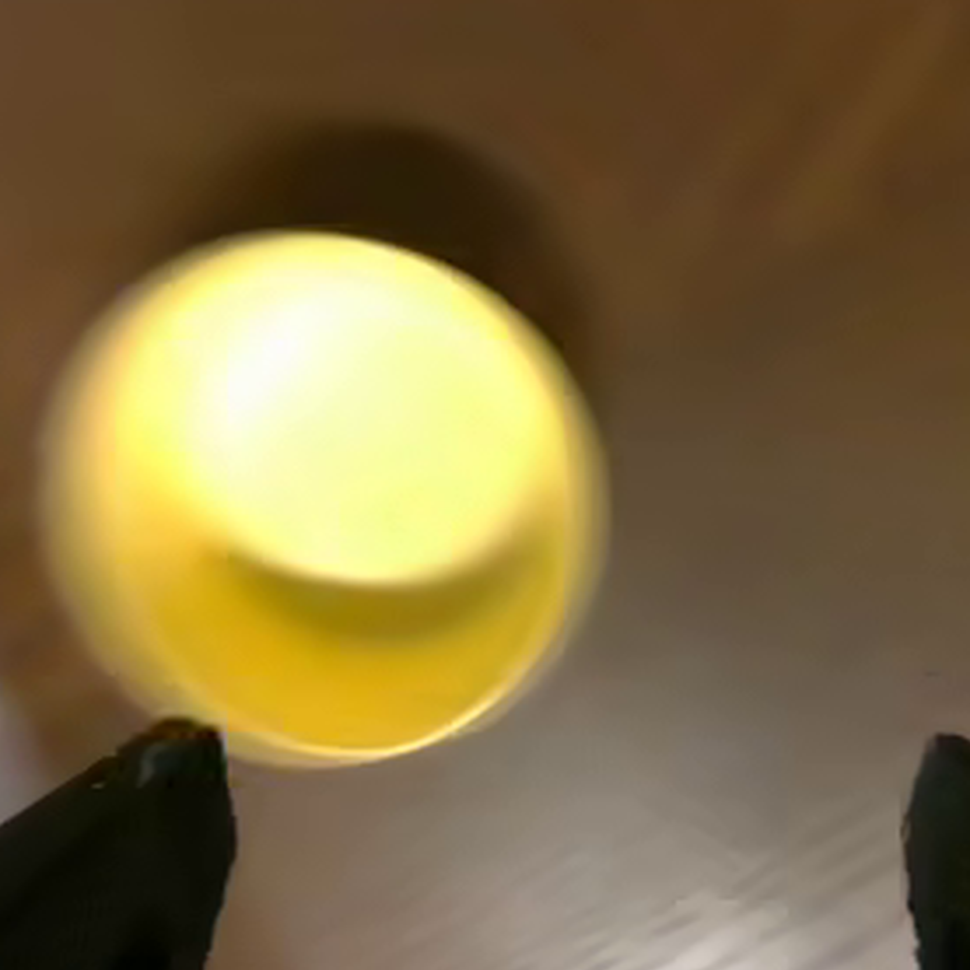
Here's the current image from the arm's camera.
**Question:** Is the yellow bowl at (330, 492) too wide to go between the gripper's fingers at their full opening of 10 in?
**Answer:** Nope.

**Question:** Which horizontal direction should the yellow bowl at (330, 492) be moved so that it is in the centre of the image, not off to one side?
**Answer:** right

